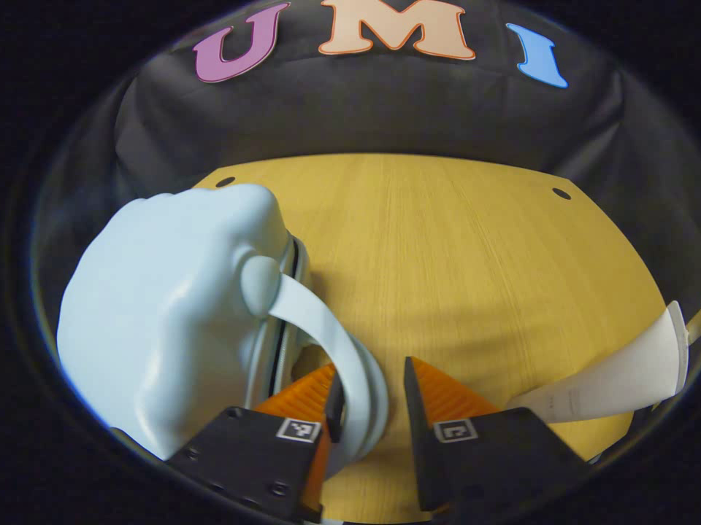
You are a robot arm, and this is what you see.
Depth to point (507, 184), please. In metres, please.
The estimated depth of point (507, 184) from the camera is 0.406 metres.
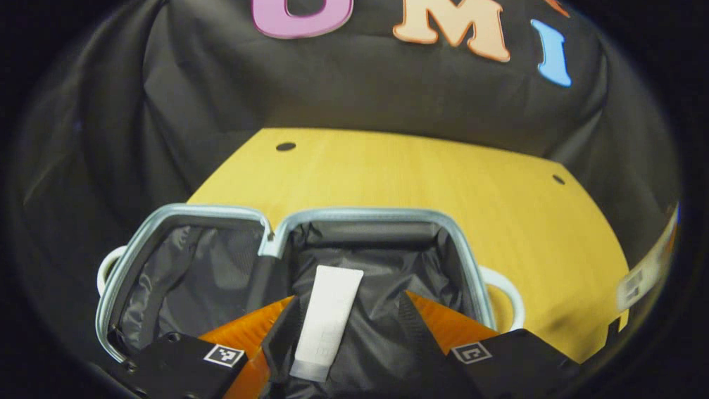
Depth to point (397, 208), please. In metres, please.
The estimated depth of point (397, 208) from the camera is 0.268 metres.
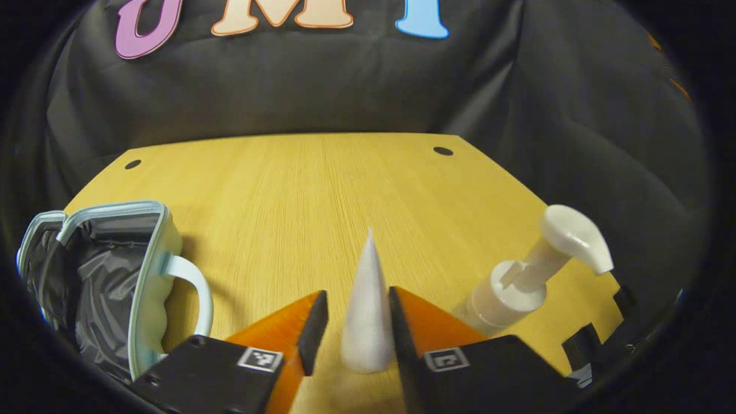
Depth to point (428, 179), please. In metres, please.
The estimated depth of point (428, 179) from the camera is 0.438 metres.
